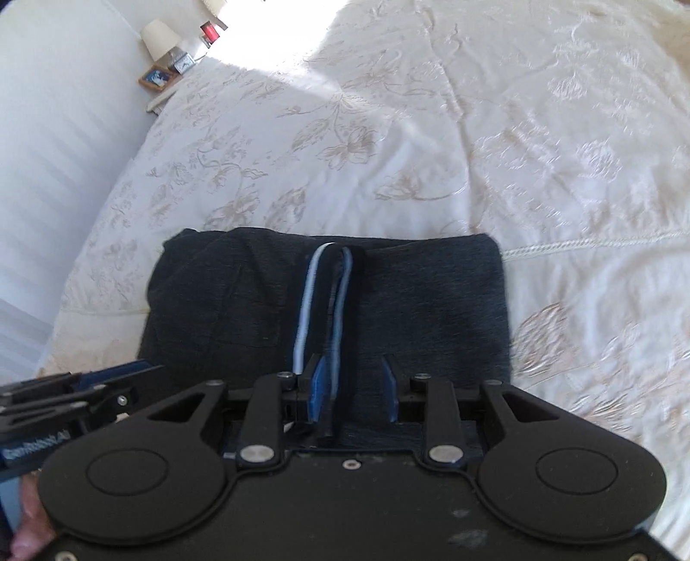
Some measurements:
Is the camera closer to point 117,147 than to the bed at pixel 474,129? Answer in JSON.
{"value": false}
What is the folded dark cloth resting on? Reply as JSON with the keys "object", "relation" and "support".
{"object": "folded dark cloth", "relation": "on", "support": "bedspread"}
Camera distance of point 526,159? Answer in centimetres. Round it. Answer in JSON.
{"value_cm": 25}
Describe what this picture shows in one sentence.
A black gripper is held over a folded dark garment with light stripes, lying on a pale, floral-patterned bedspread in a sunlit room.
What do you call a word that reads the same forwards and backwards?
A palindrome
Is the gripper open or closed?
Partly open
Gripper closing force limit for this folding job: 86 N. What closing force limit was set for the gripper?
86 N
